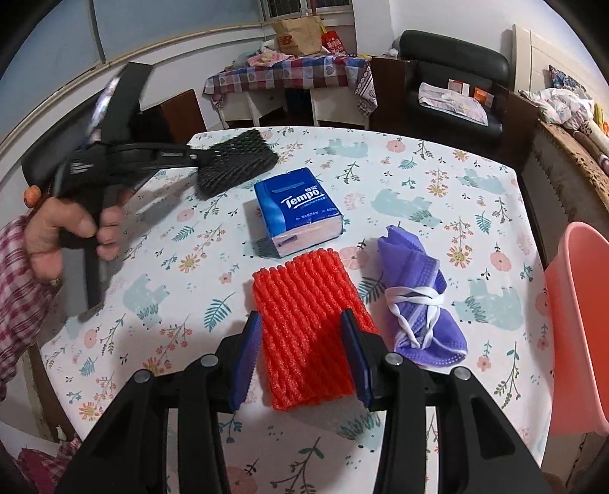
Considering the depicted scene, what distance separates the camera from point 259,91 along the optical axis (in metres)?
1.432

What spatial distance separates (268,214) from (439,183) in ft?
0.587

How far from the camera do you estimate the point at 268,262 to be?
0.573 feet

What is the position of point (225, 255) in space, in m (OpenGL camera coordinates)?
(-0.063, 0.002, -0.185)

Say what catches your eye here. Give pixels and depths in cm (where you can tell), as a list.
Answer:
- floral tablecloth [438, 182]: 20.8 cm
- checked cloth [282, 76]: 113.7 cm
- black armchair [453, 76]
- black foam net [236, 162]
- blue Tempo tissue pack [299, 211]: 16.3 cm
- red foam net [305, 323]

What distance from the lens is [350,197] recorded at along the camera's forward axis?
0.207 meters

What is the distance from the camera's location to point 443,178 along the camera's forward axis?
0.695 feet

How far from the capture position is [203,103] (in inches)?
57.56

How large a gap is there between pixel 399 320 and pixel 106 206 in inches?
9.23

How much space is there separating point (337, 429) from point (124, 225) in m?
0.317

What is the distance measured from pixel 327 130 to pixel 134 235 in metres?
0.283

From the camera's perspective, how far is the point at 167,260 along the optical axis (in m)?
0.191

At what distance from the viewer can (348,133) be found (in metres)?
0.278

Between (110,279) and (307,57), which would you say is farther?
(307,57)

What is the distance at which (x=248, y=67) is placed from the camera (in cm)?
118.3

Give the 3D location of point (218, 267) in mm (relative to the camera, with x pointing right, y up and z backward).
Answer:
(-67, -8, -177)

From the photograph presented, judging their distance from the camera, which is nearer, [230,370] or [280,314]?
[230,370]

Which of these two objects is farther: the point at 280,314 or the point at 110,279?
the point at 110,279
